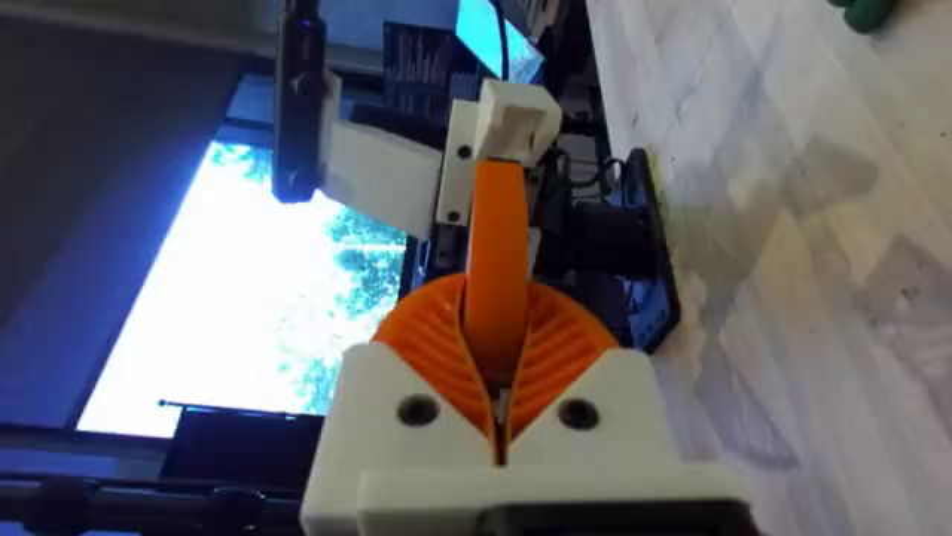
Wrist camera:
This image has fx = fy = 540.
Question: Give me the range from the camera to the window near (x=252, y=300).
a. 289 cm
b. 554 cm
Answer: a. 289 cm

